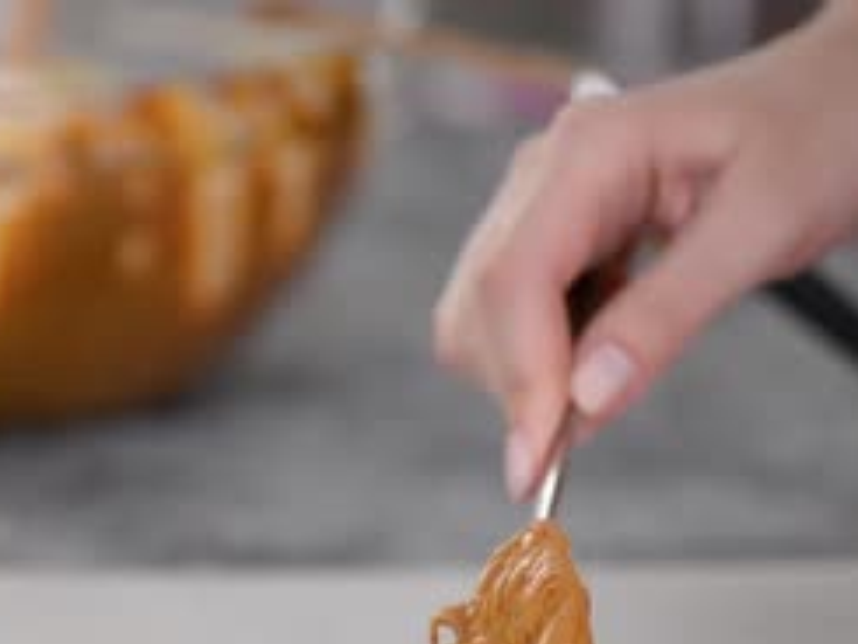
By my estimate, the metal spoon @ (579, 320) is 1101 millimeters from the camera.
